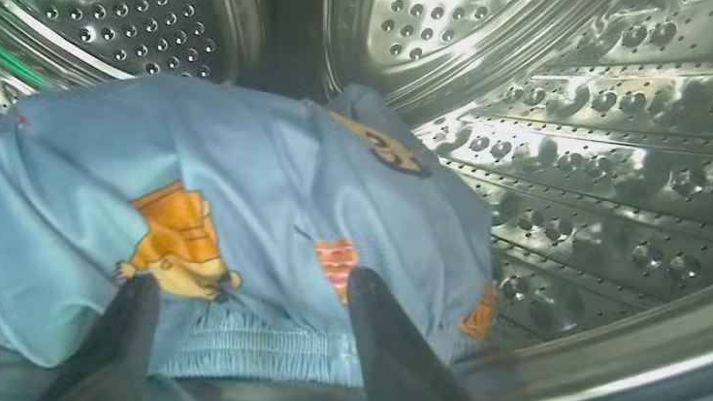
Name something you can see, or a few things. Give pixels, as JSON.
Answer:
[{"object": "clothes", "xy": [228, 190]}, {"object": "steel drum", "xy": [616, 151]}]

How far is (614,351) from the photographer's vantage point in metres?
0.15

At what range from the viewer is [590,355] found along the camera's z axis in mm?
153

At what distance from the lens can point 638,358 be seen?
14.5 centimetres

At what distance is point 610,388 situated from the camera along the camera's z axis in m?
0.14

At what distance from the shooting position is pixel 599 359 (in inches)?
5.96

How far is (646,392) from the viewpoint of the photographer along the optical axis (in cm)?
13.9
